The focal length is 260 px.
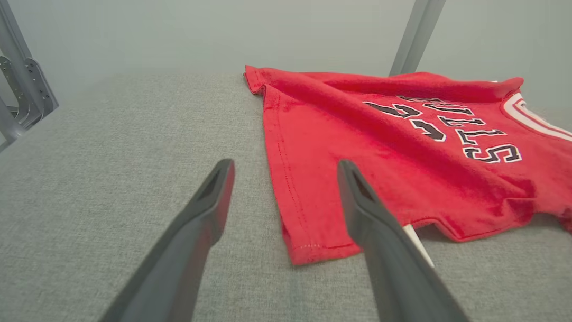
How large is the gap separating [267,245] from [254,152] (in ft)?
0.305

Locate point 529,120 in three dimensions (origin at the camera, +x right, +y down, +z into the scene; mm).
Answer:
(314, -52, 328)

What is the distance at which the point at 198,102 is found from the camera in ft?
0.983

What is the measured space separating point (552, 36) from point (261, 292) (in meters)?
0.952

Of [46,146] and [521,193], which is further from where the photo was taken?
[46,146]

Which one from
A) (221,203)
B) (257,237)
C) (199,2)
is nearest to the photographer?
(221,203)

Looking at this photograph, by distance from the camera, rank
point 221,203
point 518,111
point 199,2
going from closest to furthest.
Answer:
point 221,203 → point 518,111 → point 199,2

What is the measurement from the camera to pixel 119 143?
0.235 m

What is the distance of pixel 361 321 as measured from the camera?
14.8 centimetres

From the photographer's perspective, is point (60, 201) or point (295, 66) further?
point (295, 66)

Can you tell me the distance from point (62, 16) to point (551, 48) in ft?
4.121

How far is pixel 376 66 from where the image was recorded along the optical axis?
68.8 centimetres

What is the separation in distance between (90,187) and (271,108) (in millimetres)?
185

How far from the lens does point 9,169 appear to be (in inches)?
8.28

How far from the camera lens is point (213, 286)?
15.2 centimetres

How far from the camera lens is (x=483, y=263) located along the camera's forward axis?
0.178 m

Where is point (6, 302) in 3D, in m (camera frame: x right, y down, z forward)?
(-0.161, 0.082, 0.133)

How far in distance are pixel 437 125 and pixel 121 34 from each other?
714 mm

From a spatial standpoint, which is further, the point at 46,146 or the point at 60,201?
the point at 46,146

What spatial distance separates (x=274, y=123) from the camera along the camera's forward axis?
269mm

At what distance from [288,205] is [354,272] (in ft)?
0.199

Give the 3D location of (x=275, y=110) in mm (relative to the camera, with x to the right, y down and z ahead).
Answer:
(-12, -56, 286)

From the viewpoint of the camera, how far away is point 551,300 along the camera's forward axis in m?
0.164
